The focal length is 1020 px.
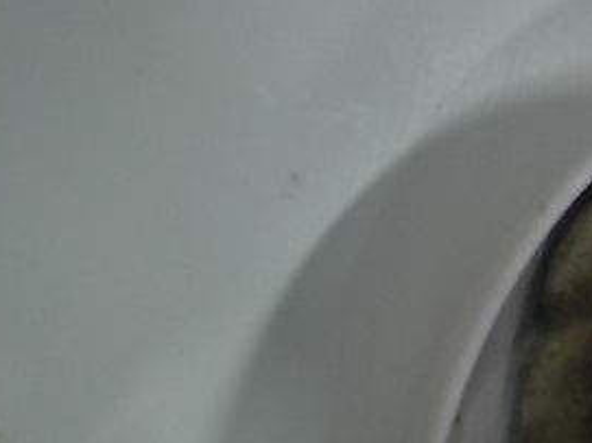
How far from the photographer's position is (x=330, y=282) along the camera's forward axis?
179mm

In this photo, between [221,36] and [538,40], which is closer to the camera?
[221,36]

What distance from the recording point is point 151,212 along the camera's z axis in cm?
16.3

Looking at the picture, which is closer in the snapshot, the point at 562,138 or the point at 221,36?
the point at 221,36

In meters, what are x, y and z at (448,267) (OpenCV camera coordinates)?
(0.029, 0.009, 0.191)

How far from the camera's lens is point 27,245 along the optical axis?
0.153m

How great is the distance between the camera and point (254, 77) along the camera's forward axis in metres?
0.172

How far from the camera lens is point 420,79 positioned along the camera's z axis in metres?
0.188

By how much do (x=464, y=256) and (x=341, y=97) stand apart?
0.039 metres

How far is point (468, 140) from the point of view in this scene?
193 millimetres

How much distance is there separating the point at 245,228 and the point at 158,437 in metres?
0.037

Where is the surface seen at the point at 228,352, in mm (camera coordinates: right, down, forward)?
(-11, 22, 169)

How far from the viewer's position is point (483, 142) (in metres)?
0.195

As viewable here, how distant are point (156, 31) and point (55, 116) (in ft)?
0.071

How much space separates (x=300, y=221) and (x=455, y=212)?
0.109ft

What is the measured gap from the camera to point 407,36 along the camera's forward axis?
186 mm

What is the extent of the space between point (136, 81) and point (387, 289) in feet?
0.194

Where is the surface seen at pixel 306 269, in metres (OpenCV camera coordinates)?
(0.002, 0.008, 0.176)

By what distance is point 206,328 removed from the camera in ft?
0.549

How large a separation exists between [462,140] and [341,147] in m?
0.027
